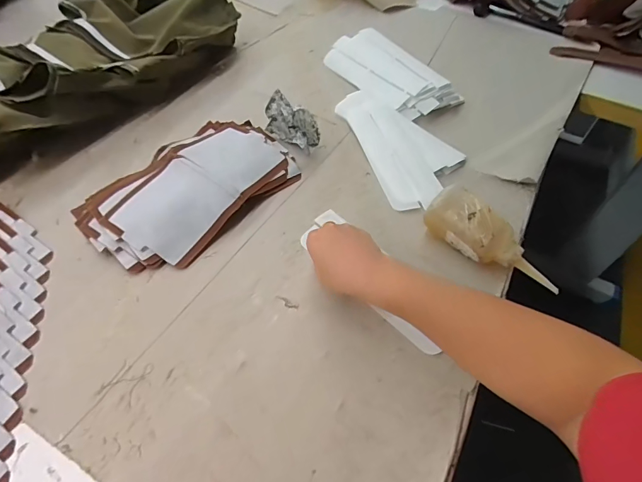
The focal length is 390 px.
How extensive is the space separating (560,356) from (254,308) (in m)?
0.291

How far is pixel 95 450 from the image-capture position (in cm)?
34.7

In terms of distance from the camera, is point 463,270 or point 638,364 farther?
point 463,270

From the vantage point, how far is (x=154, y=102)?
2.168 ft

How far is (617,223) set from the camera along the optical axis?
1.219 m

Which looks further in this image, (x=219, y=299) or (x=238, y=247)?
(x=238, y=247)

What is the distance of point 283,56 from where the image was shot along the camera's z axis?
2.623 ft

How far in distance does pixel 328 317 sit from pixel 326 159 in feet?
0.880

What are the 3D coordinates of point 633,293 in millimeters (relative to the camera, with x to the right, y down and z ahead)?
(1103, 186, 1379)

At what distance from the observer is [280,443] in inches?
13.78

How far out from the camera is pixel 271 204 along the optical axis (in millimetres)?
533

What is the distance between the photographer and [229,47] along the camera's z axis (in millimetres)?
773

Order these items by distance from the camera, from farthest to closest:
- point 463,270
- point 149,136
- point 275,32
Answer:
point 275,32 → point 149,136 → point 463,270

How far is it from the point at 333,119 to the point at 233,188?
24.2 cm

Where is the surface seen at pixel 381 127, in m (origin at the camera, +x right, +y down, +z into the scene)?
(0.098, -0.183, 0.628)

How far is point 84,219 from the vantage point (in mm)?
501

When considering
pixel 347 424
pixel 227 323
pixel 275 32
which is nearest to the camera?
pixel 347 424

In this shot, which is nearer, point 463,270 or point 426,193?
point 463,270

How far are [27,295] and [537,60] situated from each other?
1001mm

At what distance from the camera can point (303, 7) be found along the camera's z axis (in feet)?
2.985

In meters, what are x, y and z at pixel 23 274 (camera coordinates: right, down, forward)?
(-0.344, 0.039, 0.452)

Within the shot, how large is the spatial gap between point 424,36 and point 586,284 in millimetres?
1042

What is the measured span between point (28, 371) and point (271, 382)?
244 millimetres
